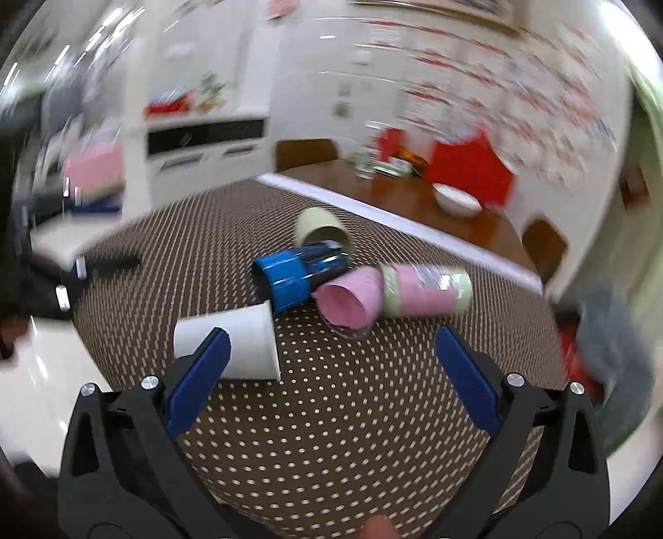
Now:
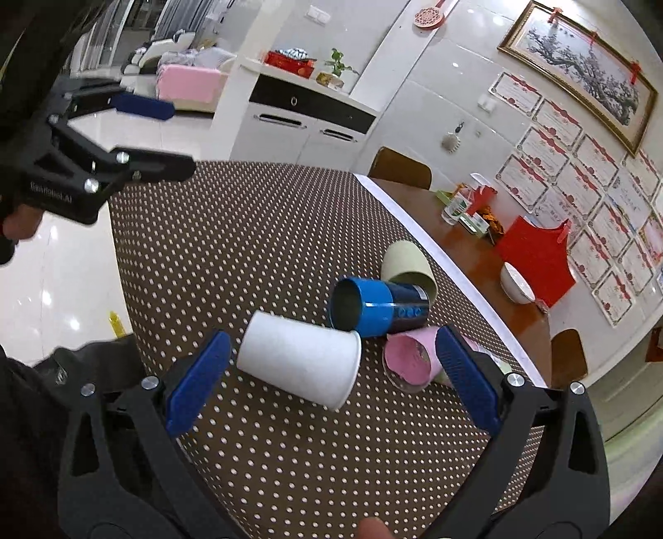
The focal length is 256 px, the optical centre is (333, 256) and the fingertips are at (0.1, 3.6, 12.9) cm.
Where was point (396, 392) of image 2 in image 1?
[351, 343]
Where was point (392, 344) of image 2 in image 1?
[326, 300]
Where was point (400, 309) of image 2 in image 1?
[312, 266]
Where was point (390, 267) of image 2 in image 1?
[297, 236]
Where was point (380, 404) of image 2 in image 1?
[337, 360]
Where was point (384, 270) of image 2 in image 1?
[296, 242]
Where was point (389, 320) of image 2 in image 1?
[305, 280]
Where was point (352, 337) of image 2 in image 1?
[260, 310]
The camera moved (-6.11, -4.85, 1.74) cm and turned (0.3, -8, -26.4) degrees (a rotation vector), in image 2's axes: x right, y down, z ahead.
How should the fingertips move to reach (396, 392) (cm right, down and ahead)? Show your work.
In image 1: (351, 343)
Lens distortion: too large to triangulate
Estimated depth ≈ 25.6 cm
Right of the camera ≈ 7.2 cm
Down from the camera ≈ 15.5 cm
From the fingertips = (right, down, depth) - fingertips = (7.2, 15.5, 25.6) - (0.1, 3.6, 12.9) = (7.1, 11.9, 12.7) cm
Is that point where the fingertips would close? no
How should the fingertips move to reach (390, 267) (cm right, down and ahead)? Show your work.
In image 1: (297, 236)
Lens distortion: small
Without the rotation = (297, 236) rotated by (-0.3, 8, 26.4) degrees = (344, 232)
Parallax in x = 344 - 390 = -46 px
Pixels from centre = 344 - 333 = 11 px
Depth = (focal length × move right - pixels from centre × move ahead) / parallax = (256 × (-6.11) - 11 × 1.74) / (-46) = (-1564.16 - 19.14) / (-46) = -1583.3 / (-46) = 34.4 cm
Right of the camera = (x - centre x) × depth / focal length = (390 - 333) × 34.4 / 256 = 7.7 cm
Down from the camera = (y - centre y) × depth / focal length = (267 - 256) × 34.4 / 256 = 1.5 cm
From the fingertips = (right, down, depth) - fingertips = (7.7, 1.5, 34.4) - (0.1, 3.6, 12.9) = (7.6, -2.1, 21.5) cm
Is that point where the fingertips would close? no
